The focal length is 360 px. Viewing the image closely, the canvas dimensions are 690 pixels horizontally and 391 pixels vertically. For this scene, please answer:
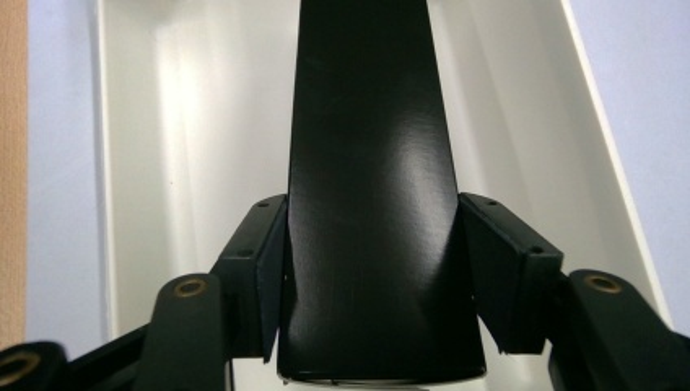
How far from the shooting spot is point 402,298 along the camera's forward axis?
85 millimetres

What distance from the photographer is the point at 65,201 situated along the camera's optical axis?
17.2 centimetres

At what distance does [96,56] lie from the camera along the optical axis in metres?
0.188

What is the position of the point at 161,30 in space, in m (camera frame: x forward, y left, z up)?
(0.197, 0.102, 0.092)

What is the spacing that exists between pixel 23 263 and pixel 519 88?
0.850 ft

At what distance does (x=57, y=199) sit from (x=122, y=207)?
0.143ft

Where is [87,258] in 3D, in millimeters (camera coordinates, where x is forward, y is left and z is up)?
(169, 124, -30)

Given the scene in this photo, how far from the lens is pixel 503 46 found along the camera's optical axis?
19.5 cm

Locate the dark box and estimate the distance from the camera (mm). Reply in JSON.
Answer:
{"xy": [370, 202], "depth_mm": 94}

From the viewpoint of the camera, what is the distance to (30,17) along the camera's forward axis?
18.3 centimetres

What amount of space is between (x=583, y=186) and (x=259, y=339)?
15.6 centimetres

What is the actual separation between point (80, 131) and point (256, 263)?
16.7 cm

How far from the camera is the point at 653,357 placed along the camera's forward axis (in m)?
0.049

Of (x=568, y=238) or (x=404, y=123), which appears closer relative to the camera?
(x=404, y=123)

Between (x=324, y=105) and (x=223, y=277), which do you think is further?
(x=324, y=105)

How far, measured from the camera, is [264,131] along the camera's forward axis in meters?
0.199

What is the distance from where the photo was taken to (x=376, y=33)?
4.95 inches

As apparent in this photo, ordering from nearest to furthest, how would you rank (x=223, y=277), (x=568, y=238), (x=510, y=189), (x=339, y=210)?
(x=223, y=277)
(x=339, y=210)
(x=568, y=238)
(x=510, y=189)
